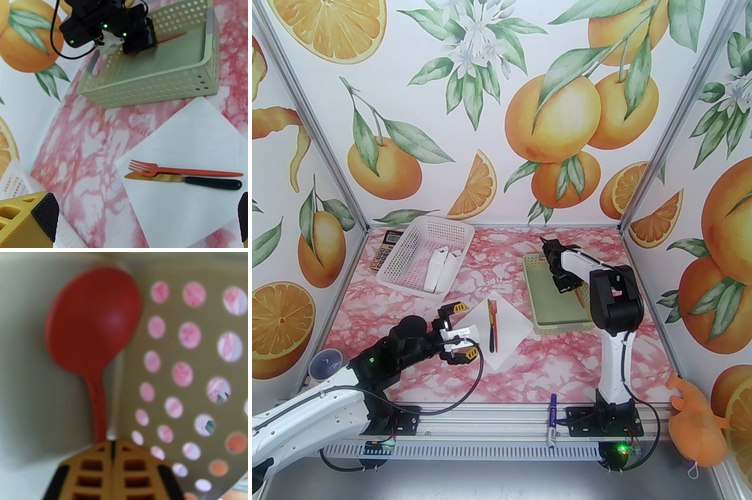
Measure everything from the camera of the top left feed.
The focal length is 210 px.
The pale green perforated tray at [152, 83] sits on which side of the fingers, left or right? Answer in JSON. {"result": "right"}
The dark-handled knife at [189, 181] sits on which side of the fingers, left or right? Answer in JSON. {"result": "right"}
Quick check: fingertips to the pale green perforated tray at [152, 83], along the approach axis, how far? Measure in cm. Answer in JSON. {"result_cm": 26.1}
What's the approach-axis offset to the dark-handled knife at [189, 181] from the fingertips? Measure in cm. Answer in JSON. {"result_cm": 13.0}
